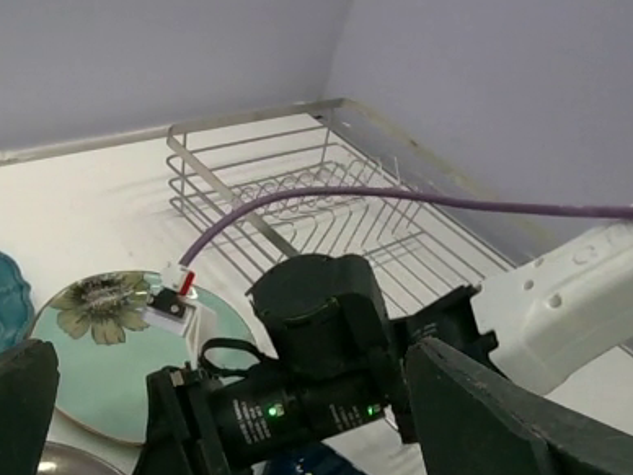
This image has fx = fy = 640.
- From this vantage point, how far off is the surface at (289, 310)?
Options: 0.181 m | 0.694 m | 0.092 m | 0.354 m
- 0.354 m
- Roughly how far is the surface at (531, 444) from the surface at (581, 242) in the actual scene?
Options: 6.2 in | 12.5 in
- 12.5 in
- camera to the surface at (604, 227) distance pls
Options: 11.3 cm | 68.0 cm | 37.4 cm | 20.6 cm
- 37.4 cm
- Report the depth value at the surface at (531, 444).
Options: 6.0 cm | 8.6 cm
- 8.6 cm
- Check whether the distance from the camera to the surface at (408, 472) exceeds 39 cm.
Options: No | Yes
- Yes
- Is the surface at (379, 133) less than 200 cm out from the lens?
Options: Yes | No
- Yes
